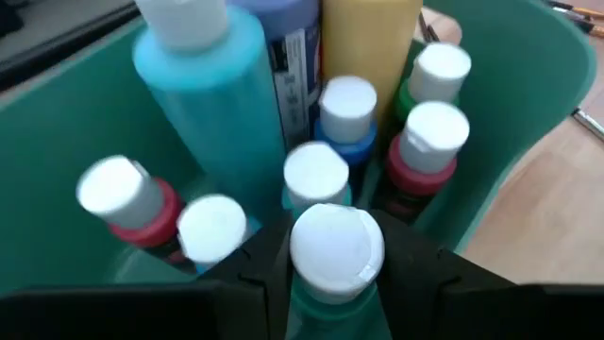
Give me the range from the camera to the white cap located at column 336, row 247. Roughly 3.4 in from the viewpoint.
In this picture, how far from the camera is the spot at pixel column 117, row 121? 6.5 in.
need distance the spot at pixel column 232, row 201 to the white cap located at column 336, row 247 I'd say 2.0 in.
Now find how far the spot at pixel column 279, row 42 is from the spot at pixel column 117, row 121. Around 3.9 in.
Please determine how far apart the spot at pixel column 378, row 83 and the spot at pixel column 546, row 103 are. Roughly 3.1 in.
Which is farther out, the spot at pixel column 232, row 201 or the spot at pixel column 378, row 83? The spot at pixel column 378, row 83 is the farther one.
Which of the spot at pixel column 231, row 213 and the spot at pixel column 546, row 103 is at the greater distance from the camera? The spot at pixel column 546, row 103 is further.
